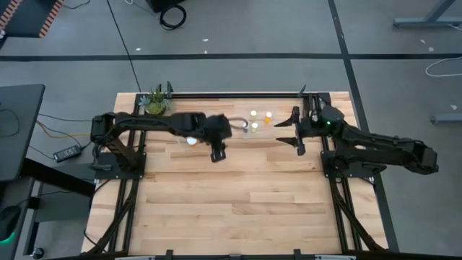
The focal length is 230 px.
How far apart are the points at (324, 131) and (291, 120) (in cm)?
12.3
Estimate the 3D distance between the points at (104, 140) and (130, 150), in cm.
23.8
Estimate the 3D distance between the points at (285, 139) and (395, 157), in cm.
37.3
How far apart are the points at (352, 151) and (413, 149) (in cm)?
19.1
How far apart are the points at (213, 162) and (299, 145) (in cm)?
31.3
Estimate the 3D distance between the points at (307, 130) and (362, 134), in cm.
19.4
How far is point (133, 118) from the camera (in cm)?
66.8
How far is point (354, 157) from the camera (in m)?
0.885
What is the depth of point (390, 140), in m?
0.740
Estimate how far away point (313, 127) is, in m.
0.834
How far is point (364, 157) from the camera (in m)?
0.856
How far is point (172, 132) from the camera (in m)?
0.718
